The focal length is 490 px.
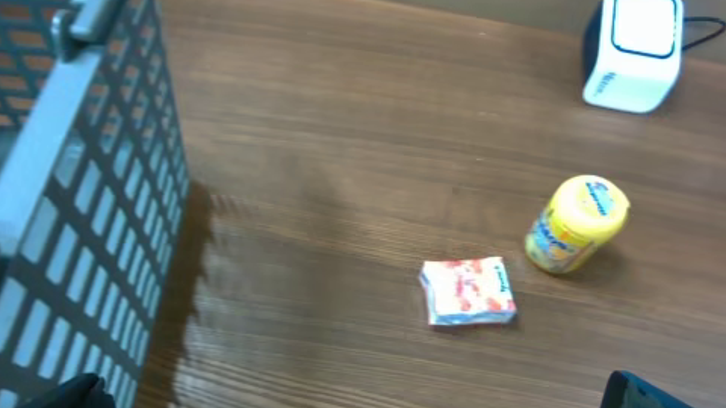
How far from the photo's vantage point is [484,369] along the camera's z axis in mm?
410

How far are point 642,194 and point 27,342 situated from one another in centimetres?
54.8

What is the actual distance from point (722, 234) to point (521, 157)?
0.711 ft

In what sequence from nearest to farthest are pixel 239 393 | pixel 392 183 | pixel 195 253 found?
pixel 239 393 → pixel 195 253 → pixel 392 183

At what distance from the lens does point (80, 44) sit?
19.7cm

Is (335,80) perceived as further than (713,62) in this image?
No

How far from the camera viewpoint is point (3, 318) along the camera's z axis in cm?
17.5

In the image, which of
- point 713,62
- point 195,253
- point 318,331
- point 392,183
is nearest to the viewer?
point 318,331

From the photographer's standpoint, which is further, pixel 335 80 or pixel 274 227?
pixel 335 80

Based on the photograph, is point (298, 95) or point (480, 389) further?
point (298, 95)

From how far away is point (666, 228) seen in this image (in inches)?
19.76

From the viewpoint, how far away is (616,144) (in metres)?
0.559

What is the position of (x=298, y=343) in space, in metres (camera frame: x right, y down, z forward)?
(-0.055, 0.118, 0.409)

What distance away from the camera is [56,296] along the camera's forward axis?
0.212 m

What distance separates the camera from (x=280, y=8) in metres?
0.640

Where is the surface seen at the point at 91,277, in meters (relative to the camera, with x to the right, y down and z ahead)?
(-0.138, 0.037, 0.245)

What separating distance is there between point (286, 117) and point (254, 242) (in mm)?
157

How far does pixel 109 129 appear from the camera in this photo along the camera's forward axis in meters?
0.257

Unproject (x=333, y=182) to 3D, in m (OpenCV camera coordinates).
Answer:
(-0.030, -0.022, 0.501)

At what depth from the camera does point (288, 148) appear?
51.9 centimetres

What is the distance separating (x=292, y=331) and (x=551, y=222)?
241 mm

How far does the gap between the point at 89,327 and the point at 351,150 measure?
1.076 ft

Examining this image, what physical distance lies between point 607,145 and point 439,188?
0.209 metres
